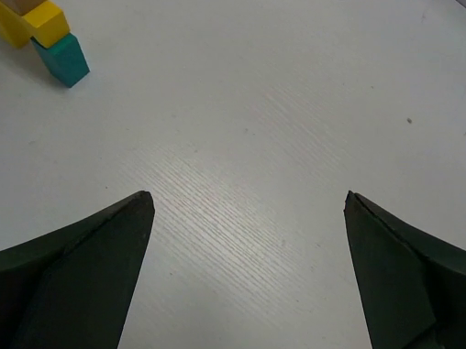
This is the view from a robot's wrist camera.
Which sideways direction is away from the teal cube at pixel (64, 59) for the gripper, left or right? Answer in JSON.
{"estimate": "right"}
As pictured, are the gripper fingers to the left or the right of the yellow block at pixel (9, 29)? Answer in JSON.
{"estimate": "right"}
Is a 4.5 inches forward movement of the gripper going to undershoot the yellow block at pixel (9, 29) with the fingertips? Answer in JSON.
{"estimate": true}
